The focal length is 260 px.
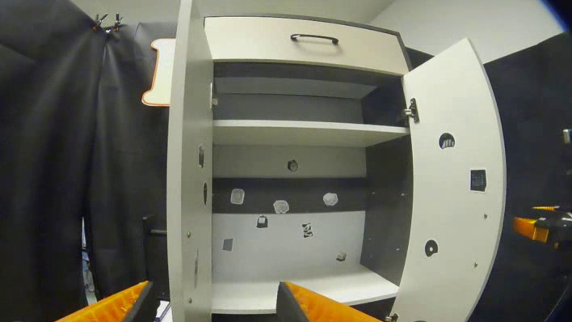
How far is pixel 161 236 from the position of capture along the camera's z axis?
738 millimetres

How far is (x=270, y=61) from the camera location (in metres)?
0.526

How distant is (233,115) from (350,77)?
0.363 metres

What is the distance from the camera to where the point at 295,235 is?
751mm

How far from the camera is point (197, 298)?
0.926 ft

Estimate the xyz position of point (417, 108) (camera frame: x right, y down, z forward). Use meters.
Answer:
(0.317, -0.139, 0.542)

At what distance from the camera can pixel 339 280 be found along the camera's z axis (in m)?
0.642

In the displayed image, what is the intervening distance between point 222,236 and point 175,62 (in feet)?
1.985

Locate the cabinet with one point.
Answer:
[300, 120]

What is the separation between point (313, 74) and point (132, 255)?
836 millimetres

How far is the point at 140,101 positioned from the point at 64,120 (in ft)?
0.920

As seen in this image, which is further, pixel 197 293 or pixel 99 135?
pixel 99 135

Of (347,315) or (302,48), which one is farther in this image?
(302,48)

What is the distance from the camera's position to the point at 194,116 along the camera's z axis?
0.287 meters

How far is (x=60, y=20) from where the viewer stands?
0.427 m

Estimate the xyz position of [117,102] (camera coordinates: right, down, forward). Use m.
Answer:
(-0.561, -0.241, 0.724)

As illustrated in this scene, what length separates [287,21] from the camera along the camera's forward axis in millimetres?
541

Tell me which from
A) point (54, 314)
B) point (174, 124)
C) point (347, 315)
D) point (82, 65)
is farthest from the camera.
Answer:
point (82, 65)
